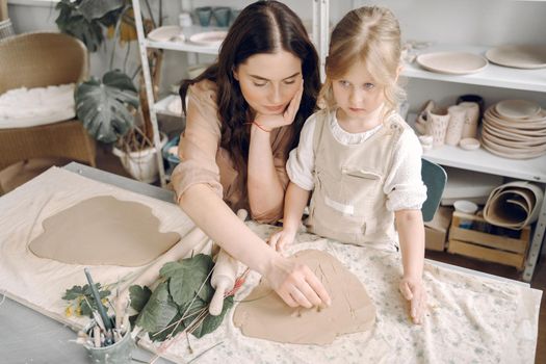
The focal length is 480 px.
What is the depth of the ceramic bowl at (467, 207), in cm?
206.4
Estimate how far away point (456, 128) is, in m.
2.01
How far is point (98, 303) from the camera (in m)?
0.83
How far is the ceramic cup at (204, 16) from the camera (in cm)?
247.5
